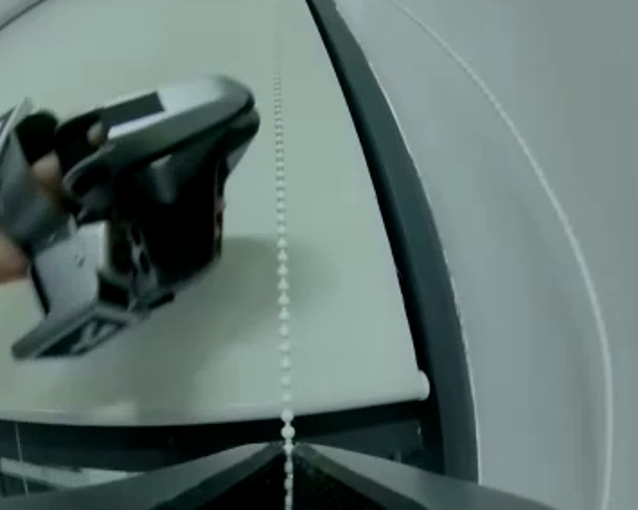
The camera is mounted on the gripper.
1. What's the front-to-back distance from point 97,266 to point 245,117, relative to the camera?
[1] 5.6 cm
[2] 12.2 cm
[1]
2. Straight-line distance, point 245,117 to point 412,261?
[1] 26.2 cm
[2] 16.6 cm
[2]
3. Report the depth value at point 212,92.
[1] 13.6 cm
[2] 7.5 cm
[1]
